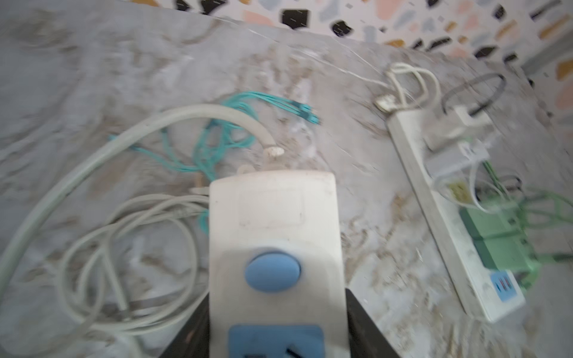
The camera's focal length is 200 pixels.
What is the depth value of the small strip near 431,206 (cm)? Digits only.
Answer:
29.8
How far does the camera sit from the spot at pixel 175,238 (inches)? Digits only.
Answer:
8.9
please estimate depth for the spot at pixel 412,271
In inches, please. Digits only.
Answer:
11.1
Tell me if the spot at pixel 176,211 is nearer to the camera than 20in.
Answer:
yes
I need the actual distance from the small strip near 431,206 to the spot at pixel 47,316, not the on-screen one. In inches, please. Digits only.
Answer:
18.1
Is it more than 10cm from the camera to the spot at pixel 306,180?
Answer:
no
